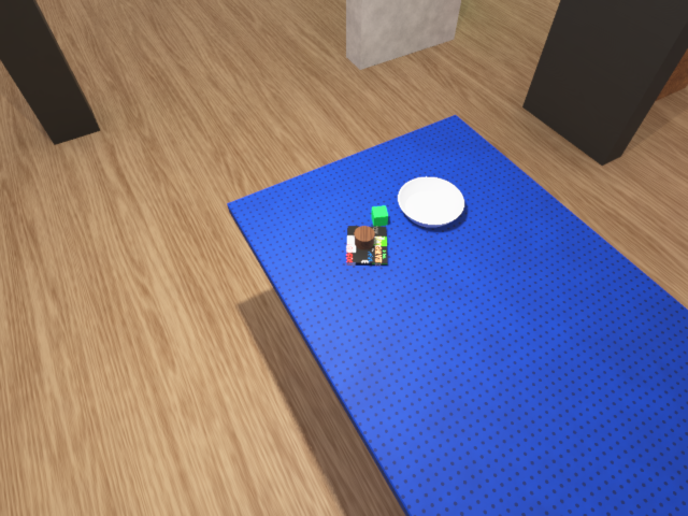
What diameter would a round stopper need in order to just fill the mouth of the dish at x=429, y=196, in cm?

12.1

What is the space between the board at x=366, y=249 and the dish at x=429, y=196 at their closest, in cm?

4.3

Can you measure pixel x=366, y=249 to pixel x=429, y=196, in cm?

19.5

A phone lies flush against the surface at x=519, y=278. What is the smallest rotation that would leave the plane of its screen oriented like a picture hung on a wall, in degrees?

90

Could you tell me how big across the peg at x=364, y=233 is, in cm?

3.7

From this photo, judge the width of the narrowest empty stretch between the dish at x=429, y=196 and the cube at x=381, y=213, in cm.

2.7

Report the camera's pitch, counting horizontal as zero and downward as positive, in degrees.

53

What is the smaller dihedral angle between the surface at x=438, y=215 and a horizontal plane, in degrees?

0

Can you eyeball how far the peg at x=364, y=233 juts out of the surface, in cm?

2.5

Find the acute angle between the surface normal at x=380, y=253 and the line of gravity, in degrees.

0

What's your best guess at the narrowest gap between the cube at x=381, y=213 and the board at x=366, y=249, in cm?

0.6

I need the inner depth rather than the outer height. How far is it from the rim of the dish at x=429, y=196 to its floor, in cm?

2.4

